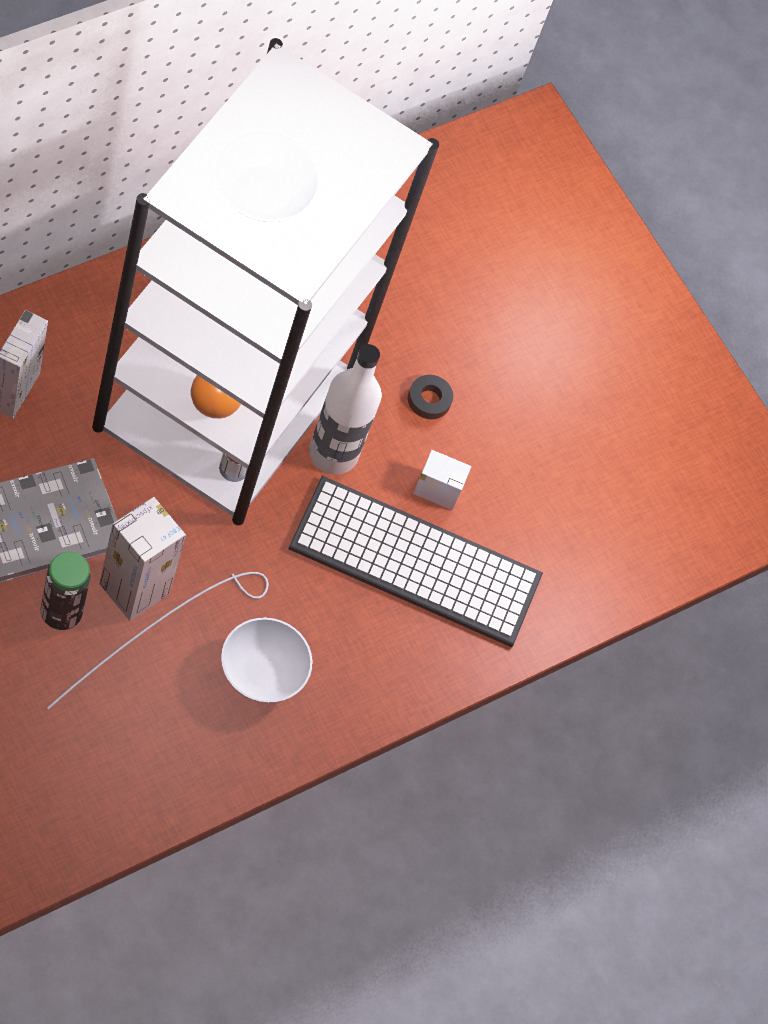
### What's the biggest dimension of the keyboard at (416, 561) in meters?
Best guess, 0.36 m.

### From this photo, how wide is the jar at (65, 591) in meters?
Just about 0.06 m.

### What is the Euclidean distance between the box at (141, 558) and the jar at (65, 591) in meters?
About 0.12 m apart.

